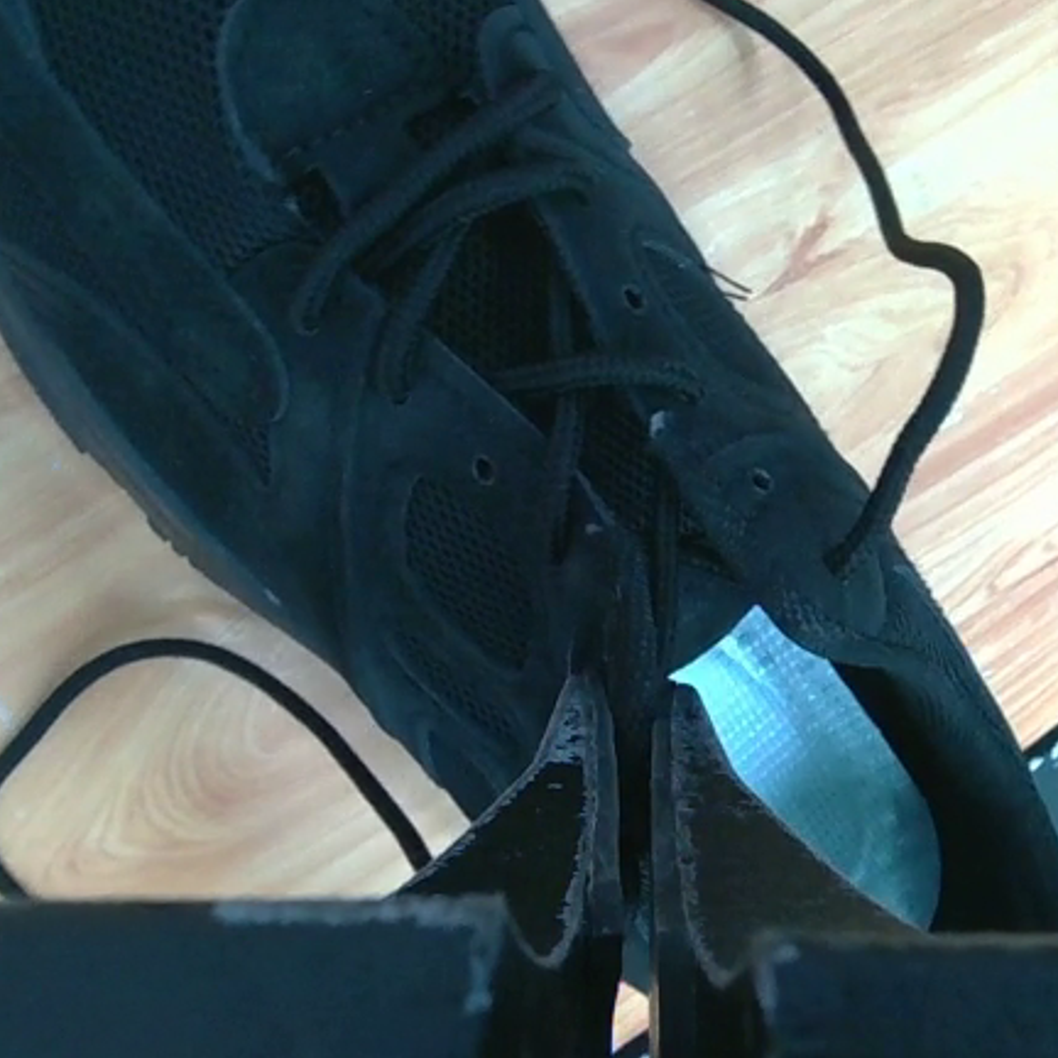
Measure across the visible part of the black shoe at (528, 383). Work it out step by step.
True size ~ 8.5 cm
Edges: (331, 661), (662, 196)
Apparent size = sqrt((662 - 331)**2 + (661 - 196)**2) = 571 px
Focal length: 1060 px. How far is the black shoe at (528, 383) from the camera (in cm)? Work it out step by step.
Depth = focal length * true size / apparent size = 1060 * 8.5 / 571 = 15.8 cm
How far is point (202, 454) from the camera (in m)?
0.15
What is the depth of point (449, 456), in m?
0.15
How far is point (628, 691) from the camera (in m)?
0.13
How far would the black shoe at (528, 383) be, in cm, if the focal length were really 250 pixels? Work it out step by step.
Depth = focal length * true size / apparent size = 250 * 8.5 / 571 = 3.7 cm
